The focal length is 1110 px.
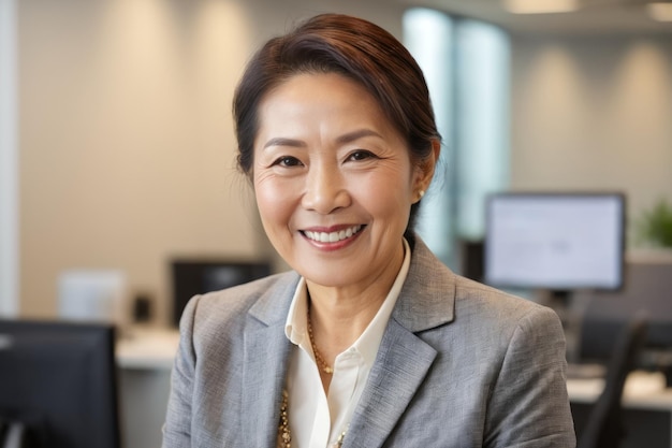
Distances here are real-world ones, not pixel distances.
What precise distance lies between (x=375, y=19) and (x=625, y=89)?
380 centimetres

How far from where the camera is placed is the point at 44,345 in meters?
1.81

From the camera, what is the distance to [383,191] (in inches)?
56.6

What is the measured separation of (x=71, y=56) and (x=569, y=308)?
286 cm

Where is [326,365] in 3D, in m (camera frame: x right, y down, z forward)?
(-0.01, 0.20, 1.58)

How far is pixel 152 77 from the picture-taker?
6207 millimetres

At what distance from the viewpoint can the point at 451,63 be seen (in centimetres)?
995

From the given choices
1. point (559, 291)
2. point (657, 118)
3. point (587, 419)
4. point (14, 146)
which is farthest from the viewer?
point (657, 118)

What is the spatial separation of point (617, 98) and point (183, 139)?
19.2 feet

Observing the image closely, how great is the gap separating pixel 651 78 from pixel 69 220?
7.01 metres

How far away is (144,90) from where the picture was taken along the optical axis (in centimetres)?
614

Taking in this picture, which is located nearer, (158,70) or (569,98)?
(158,70)

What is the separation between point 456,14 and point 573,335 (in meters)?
5.42

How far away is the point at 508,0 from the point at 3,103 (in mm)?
5015

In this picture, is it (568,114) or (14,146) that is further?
(568,114)

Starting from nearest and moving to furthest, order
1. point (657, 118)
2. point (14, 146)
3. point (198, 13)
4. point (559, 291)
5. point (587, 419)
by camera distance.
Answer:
point (587, 419)
point (559, 291)
point (14, 146)
point (198, 13)
point (657, 118)

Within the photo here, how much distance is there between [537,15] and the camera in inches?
396

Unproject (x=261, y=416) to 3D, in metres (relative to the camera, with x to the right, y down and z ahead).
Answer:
(-0.10, 0.27, 1.54)

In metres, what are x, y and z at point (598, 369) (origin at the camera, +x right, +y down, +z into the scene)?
(1.03, 0.57, 4.33)

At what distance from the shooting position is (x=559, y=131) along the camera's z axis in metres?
11.0

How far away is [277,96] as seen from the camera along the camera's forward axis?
1.48m

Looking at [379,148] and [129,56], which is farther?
[129,56]

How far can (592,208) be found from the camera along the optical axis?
4.51 metres
